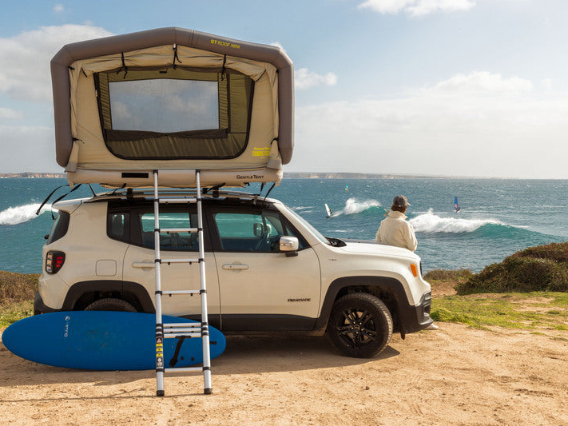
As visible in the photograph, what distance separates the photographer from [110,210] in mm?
6298

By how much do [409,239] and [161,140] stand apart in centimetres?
355

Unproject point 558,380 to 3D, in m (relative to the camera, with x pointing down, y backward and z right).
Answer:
(1.71, -5.78, 2.79)

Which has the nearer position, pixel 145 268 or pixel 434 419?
pixel 434 419

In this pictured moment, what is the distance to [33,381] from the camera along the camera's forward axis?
5.47 metres

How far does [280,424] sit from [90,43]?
4.33m

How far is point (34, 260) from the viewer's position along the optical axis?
1202 inches

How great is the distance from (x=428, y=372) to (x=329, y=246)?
5.63 feet

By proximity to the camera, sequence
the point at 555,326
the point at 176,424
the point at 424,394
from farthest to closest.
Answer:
1. the point at 555,326
2. the point at 424,394
3. the point at 176,424

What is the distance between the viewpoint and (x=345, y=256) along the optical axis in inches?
253

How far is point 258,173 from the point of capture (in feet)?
20.7

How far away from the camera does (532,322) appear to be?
9224 mm

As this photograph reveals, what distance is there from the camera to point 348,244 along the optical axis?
22.9ft

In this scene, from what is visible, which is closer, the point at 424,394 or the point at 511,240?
the point at 424,394

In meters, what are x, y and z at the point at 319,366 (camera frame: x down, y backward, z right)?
(1.66, -6.11, 0.39)

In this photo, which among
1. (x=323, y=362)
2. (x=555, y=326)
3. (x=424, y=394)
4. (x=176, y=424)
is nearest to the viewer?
(x=176, y=424)

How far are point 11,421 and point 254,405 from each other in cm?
193

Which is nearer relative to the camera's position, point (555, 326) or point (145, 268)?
point (145, 268)

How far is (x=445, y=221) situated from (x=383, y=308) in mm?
41960

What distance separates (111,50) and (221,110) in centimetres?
137

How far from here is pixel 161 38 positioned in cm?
597

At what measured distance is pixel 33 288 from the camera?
13780 millimetres

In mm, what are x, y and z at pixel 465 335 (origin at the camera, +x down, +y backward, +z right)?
(1698, -7866, 2517)
